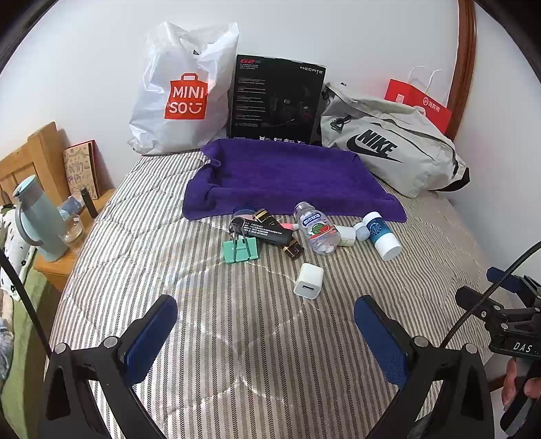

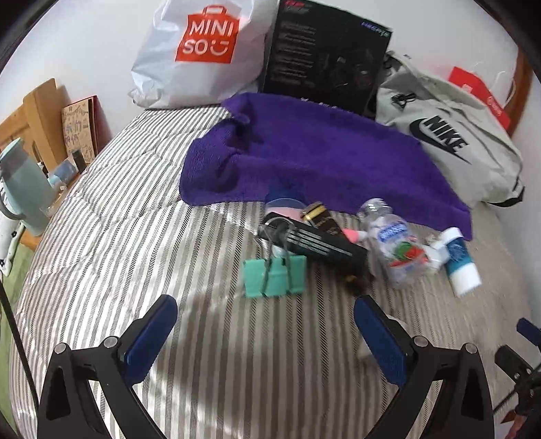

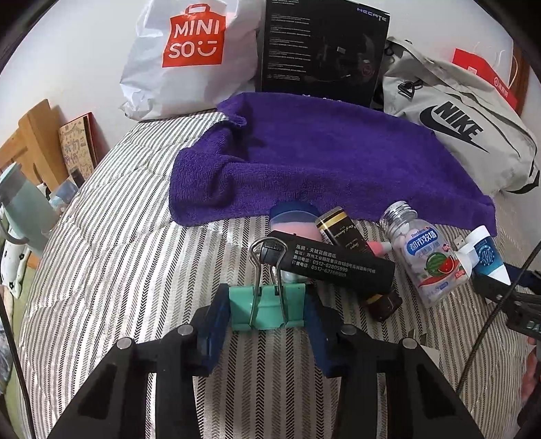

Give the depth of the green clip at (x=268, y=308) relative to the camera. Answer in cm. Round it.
about 11 cm
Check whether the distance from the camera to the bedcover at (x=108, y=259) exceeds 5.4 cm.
yes
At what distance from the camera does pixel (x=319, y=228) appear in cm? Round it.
about 13 cm
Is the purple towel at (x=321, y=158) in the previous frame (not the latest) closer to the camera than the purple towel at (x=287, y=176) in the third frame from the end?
yes
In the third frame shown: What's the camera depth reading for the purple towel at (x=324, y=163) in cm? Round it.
about 21 cm
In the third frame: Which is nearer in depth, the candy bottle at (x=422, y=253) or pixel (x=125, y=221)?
the candy bottle at (x=422, y=253)
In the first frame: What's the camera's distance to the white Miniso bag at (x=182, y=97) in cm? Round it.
about 35 cm
